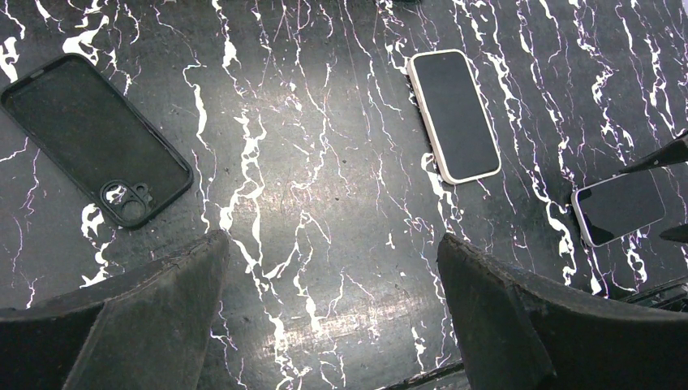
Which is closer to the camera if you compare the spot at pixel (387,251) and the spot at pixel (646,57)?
the spot at pixel (387,251)
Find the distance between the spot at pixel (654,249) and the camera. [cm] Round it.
45 centimetres
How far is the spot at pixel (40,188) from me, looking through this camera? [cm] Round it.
28 centimetres
